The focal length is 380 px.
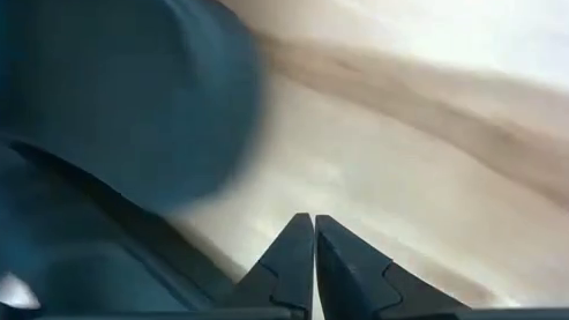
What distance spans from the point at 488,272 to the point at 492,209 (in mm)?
18

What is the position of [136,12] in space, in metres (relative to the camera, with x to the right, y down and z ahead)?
(-0.053, -0.053, 0.136)

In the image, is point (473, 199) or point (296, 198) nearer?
point (473, 199)

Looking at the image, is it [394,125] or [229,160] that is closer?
[394,125]

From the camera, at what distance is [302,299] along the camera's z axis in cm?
6.0

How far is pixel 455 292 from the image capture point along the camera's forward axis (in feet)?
0.359

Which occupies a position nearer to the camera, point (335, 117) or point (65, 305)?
point (335, 117)

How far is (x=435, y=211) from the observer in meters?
0.108

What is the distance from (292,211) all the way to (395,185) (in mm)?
40

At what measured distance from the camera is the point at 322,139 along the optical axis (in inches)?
4.87

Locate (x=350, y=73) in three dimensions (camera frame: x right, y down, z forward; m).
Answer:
(0.020, -0.026, 0.114)

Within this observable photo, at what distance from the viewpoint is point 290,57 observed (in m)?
0.124

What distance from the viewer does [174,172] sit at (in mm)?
147

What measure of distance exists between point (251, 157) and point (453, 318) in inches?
4.17

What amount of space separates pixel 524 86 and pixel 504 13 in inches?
0.71

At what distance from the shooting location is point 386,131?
0.111m

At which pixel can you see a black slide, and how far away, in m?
(115, 87), 0.148 m

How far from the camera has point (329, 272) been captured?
89mm
